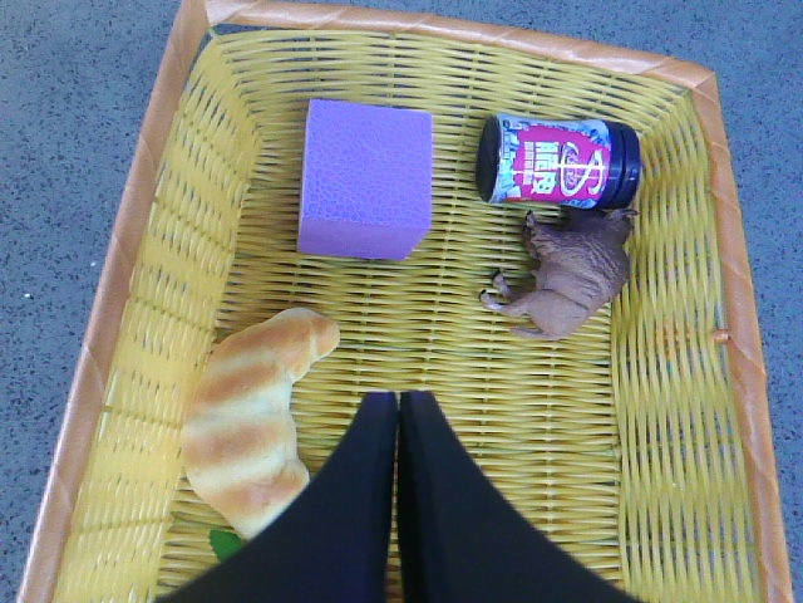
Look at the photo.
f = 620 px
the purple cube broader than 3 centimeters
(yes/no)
yes
